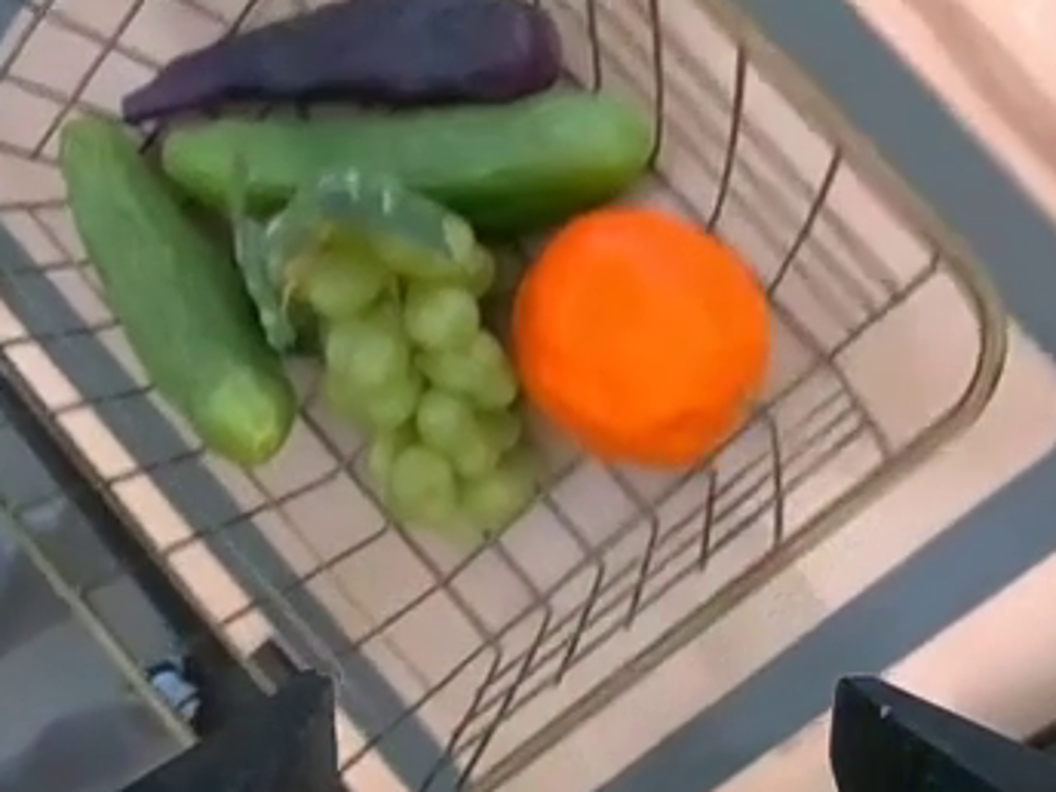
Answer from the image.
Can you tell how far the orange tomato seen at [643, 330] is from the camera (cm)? 26.7 cm.
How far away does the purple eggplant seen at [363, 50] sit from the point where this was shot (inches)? Roughly 12.1 in.
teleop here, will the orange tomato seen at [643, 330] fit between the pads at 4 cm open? no
